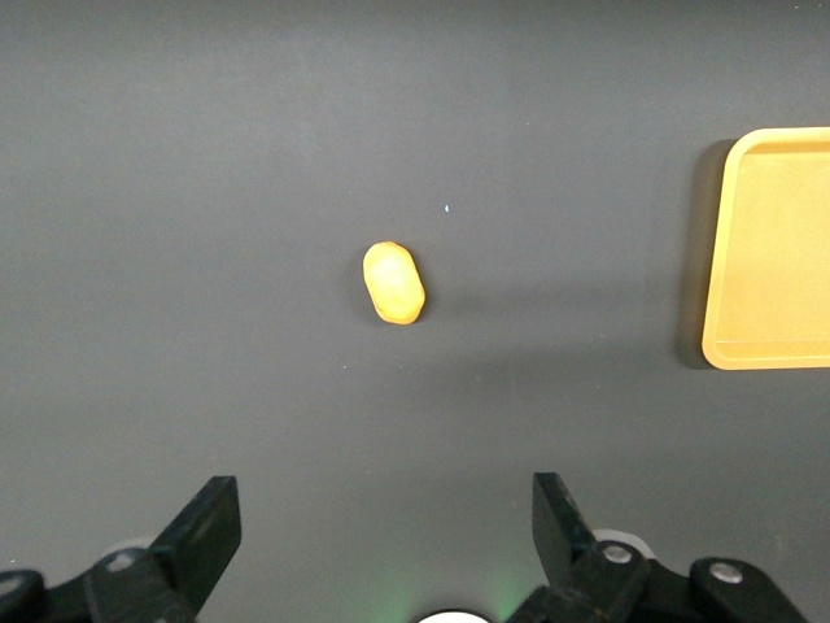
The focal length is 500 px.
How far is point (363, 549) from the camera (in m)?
0.678
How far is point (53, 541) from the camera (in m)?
0.669
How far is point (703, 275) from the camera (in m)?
0.581
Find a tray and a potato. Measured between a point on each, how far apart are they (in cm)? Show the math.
Tray: pixel (772, 247), depth ≈ 56.7 cm
Potato: pixel (393, 283), depth ≈ 52.7 cm
Difference in the image plane ≈ 43.1 cm
Depth difference = 56.7 - 52.7 = 4.0 cm
Total distance = √(difference in the image plane² + depth difference²) = √(43.1² + 4.0²) = 43.3 cm
